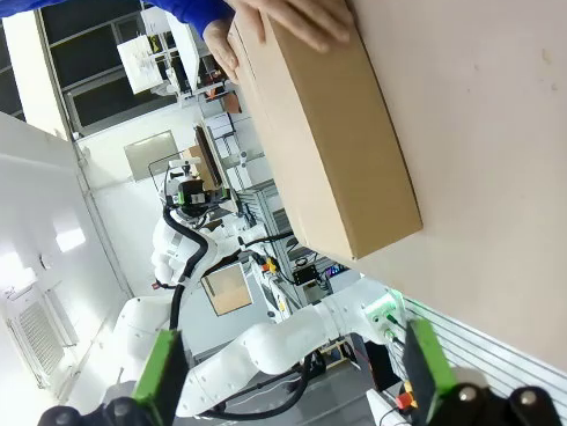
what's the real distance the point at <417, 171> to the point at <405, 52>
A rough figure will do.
5in
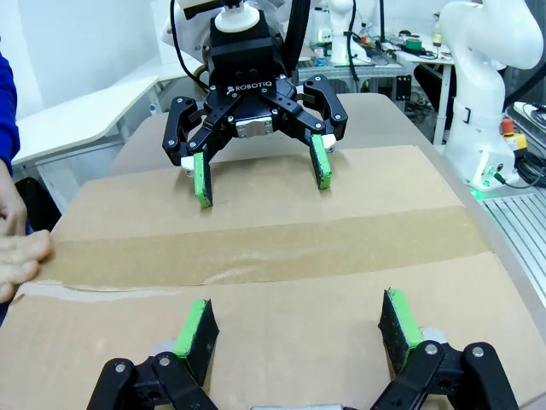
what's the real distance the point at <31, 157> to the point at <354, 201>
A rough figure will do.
35in
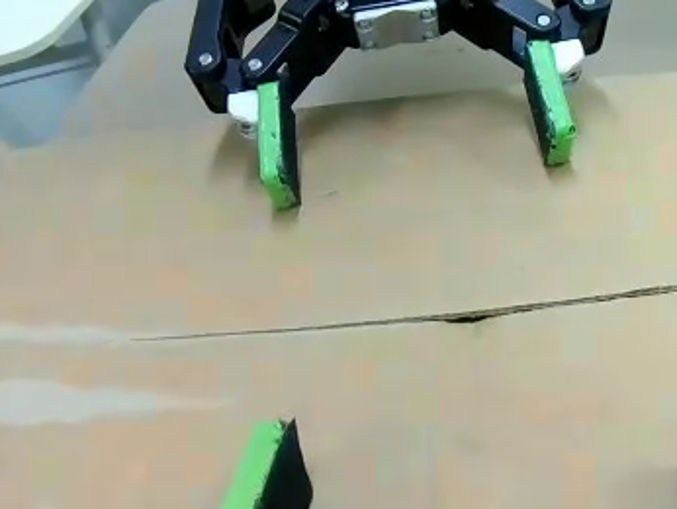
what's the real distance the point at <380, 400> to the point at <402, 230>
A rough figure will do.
3in
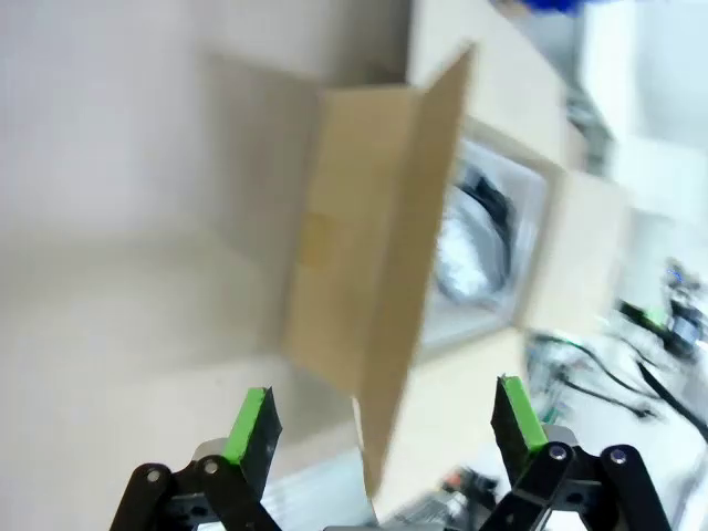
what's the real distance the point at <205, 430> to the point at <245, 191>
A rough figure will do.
9in
